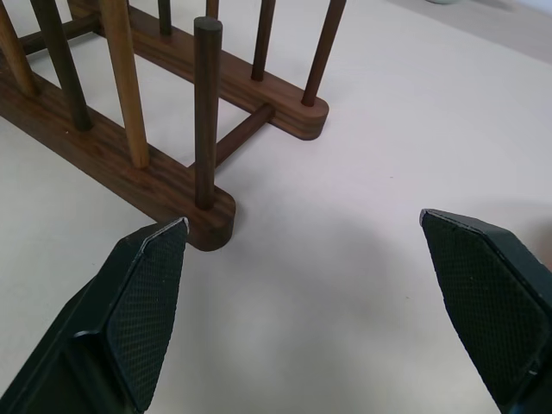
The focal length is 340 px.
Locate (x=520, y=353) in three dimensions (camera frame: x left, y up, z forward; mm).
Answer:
(-47, -28, 64)

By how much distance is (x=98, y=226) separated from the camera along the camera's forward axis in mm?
157

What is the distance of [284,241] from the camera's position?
0.544 feet

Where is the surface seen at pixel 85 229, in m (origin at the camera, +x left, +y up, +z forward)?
(0.085, -0.011, 0.155)

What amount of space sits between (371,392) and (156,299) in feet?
0.309

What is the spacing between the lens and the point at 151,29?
0.801 ft

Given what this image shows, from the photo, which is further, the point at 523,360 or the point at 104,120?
the point at 104,120

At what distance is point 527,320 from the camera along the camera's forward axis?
0.207 ft

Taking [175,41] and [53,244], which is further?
[175,41]

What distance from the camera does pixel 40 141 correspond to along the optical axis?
182mm

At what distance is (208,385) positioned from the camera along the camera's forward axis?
120 mm

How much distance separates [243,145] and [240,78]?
4.5 cm

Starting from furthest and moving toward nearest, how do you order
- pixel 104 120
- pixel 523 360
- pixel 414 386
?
1. pixel 104 120
2. pixel 414 386
3. pixel 523 360

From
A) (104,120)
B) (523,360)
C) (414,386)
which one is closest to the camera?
(523,360)

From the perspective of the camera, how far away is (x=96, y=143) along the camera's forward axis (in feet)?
0.540

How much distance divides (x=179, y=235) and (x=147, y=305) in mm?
28

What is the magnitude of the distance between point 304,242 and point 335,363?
5.6 centimetres

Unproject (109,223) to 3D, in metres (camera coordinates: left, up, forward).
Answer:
(0.076, -0.008, 0.159)

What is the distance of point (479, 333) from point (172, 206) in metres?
0.119

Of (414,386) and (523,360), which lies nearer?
(523,360)

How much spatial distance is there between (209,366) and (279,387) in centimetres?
2.7

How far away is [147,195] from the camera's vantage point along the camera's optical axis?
151 mm

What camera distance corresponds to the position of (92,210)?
0.532 feet
